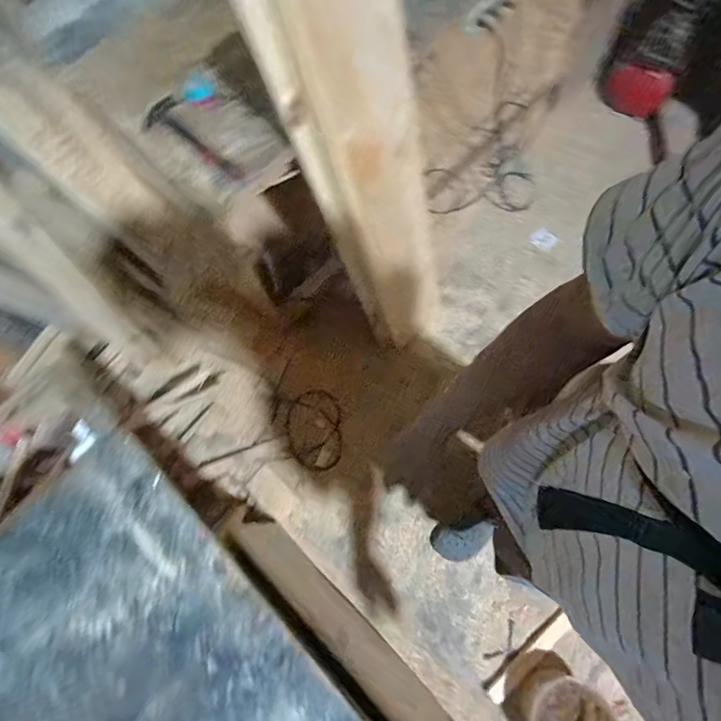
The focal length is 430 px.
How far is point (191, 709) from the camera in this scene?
588 millimetres

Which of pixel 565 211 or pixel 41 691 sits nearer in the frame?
pixel 41 691

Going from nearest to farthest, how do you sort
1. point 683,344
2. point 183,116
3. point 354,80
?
point 683,344
point 354,80
point 183,116

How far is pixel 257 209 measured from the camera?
136.5cm

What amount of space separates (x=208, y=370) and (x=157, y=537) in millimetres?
797

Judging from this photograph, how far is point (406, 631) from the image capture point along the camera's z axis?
4.139ft

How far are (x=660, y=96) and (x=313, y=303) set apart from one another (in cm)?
160.0

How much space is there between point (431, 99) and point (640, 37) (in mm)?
743

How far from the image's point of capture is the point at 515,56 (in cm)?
158.6

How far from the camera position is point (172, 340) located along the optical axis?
4.394 feet

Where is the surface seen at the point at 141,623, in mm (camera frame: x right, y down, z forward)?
(-316, 379, 623)

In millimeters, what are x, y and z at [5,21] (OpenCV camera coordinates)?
(-827, -790, 1007)

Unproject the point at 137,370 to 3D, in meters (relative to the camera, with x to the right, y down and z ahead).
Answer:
(-0.709, 0.033, 1.376)

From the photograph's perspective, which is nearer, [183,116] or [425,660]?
[183,116]

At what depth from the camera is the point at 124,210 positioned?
3.655ft

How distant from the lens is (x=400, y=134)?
3.208 feet

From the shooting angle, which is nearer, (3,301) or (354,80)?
(354,80)

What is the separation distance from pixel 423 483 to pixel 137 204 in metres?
1.16

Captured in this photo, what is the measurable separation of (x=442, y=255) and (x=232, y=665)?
4.549 feet

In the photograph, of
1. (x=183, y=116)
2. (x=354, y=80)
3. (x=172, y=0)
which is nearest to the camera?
(x=354, y=80)

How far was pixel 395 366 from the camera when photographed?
1.57 metres

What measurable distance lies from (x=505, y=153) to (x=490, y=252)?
52.0 centimetres

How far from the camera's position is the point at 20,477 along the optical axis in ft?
3.94
